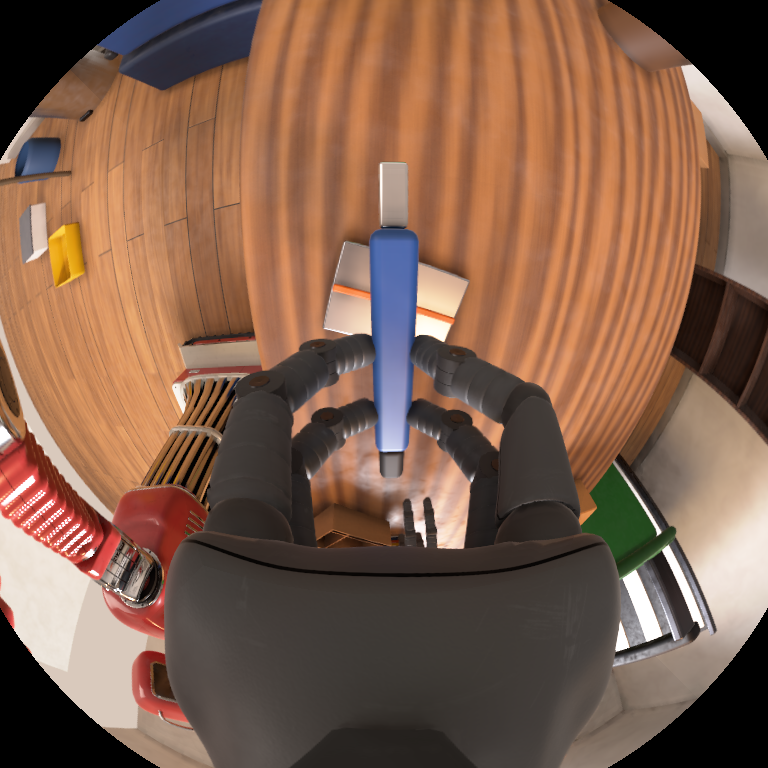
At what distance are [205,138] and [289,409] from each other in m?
1.22

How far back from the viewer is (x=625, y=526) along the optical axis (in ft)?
2.04

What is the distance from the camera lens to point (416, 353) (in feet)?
0.38

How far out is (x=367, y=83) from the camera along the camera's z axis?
14.6 cm

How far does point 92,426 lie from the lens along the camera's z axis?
3.982 feet

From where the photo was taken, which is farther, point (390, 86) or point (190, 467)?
point (190, 467)

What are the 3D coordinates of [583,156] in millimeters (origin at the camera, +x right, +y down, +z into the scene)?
(248, -283, 178)

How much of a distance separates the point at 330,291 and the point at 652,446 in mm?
3167

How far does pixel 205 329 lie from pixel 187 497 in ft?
2.55

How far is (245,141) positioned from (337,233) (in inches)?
6.11

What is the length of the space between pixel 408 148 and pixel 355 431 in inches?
10.52

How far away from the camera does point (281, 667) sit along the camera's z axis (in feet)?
0.05

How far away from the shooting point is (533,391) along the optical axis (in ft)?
0.25

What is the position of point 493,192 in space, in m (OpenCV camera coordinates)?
(0.117, -0.204, 0.218)

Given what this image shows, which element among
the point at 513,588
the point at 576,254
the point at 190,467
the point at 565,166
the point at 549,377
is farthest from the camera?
the point at 190,467

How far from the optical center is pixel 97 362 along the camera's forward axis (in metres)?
0.96

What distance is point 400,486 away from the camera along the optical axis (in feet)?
1.51

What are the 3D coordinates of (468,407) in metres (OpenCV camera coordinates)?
(0.121, 0.034, 0.370)

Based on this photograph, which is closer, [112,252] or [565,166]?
[565,166]

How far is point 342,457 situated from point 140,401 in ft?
5.13

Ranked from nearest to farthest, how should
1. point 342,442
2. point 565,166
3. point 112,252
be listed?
point 342,442 < point 565,166 < point 112,252

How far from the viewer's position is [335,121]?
17.1cm

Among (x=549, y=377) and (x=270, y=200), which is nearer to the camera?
(x=270, y=200)
